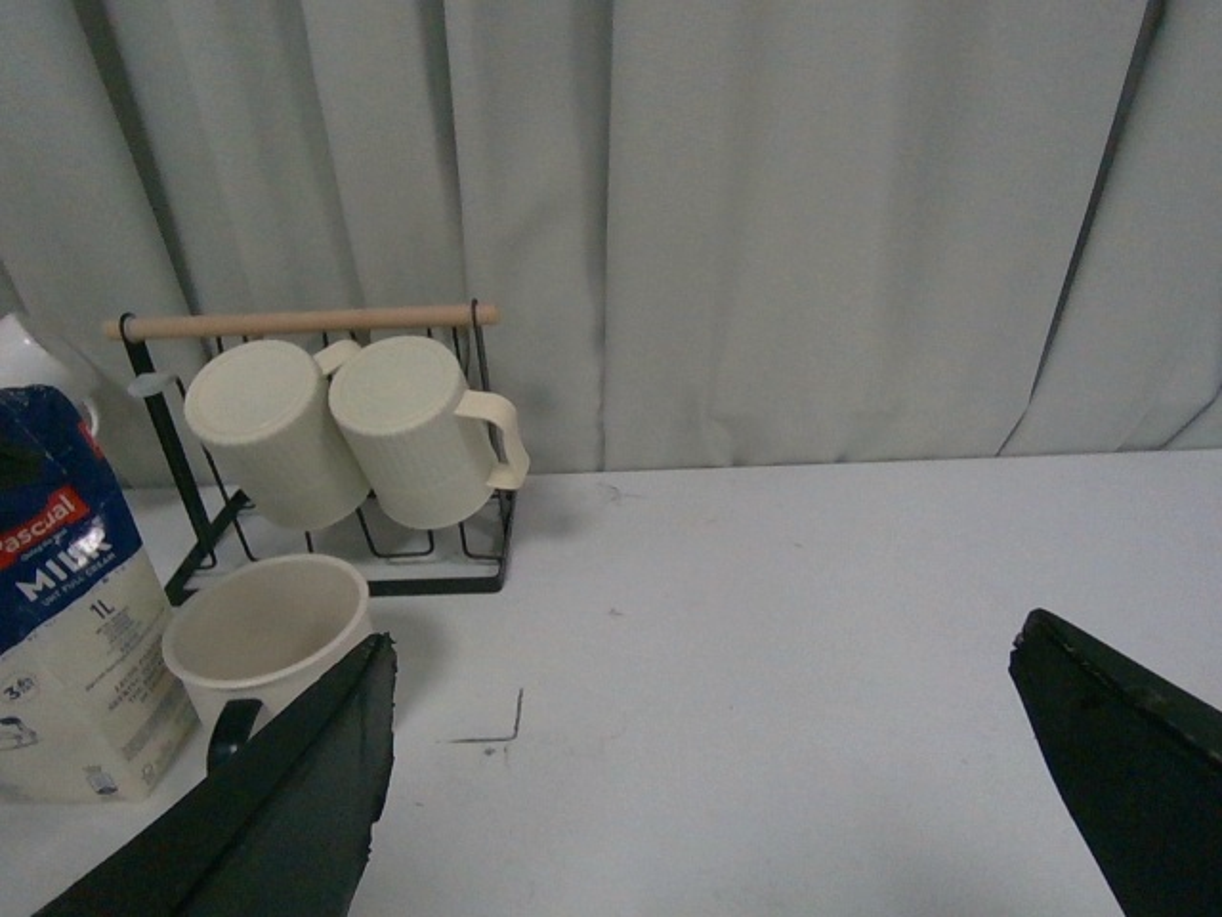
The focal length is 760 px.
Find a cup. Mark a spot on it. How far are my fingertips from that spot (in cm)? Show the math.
Where the fingertips would meet: at (671, 638), depth ≈ 10.0 cm
Cup: at (268, 631), depth ≈ 41.4 cm
Ahead = object depth - fingertip depth = 41.4 - 10.0 = 31.4 cm
Right of the fingertips ≈ -19.6 cm
Down from the fingertips ≈ 6.7 cm
Straight-line distance = √(ahead² + right² + down²) = √(31.4² + (-19.6)² + 6.7²) = 37.6 cm
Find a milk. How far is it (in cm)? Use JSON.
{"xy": [67, 602], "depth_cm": 33.1}
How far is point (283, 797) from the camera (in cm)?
7.1
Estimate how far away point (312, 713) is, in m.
0.081
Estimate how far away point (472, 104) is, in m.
0.435
